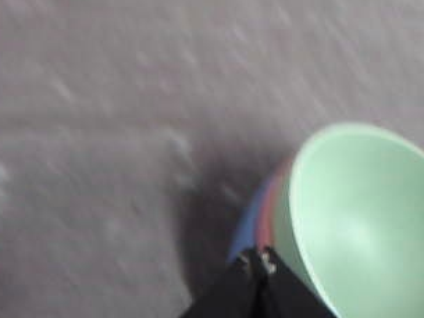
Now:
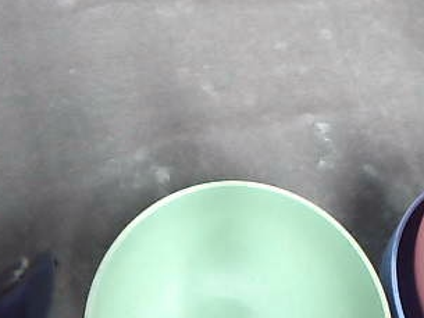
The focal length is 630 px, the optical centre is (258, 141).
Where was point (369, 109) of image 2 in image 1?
[227, 132]
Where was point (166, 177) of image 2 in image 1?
[4, 173]
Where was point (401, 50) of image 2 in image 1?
[258, 82]
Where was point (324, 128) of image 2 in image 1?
[183, 144]
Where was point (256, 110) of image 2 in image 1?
[113, 116]
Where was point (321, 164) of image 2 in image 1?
[180, 180]
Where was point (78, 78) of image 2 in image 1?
out of view
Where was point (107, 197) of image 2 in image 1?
out of view
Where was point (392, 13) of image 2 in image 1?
[250, 47]
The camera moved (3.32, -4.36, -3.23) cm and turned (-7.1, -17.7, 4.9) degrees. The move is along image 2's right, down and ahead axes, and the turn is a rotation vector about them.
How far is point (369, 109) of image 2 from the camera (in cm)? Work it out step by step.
In image 1: (227, 132)
Lens distortion: small
Corrected for the turn = (227, 132) rotated by (7.1, 17.7, -4.9) degrees = (422, 45)
Parallax in y = 45 - 109 = -64 px
Pixels from centre = 45 - 141 = -96 px
Depth = (focal length × move down - pixels from centre × move ahead) / parallax = (630 × (-4.36) - (-96) × (-3.23)) / (-64) = (-2746.8 - 310.08) / (-64) = -3056.88 / (-64) = 47.8 cm
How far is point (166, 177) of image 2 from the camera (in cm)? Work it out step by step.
In image 1: (4, 173)
Lens distortion: small
Corrected for the turn = (4, 173) rotated by (7.1, 17.7, -4.9) degrees = (211, 107)
Parallax in y = 107 - 177 = -70 px
Pixels from centre = 107 - 141 = -34 px
Depth = (focal length × move down - pixels from centre × move ahead) / parallax = (630 × (-4.36) - (-34) × (-3.23)) / (-70) = (-2746.8 - 109.82) / (-70) = -2856.62 / (-70) = 40.8 cm
